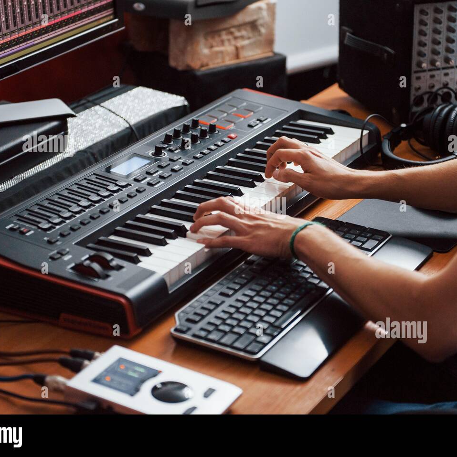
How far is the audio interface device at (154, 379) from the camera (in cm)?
85.4
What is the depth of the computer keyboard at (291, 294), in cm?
100.4
